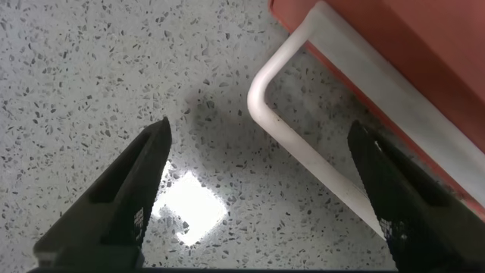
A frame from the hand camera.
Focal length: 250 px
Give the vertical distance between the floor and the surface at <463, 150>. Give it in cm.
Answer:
approximately 5.4 cm
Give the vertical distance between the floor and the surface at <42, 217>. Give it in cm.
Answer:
approximately 0.0 cm
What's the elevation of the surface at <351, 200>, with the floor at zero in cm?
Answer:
approximately 3.6 cm
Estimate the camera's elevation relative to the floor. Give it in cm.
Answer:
approximately 15.9 cm
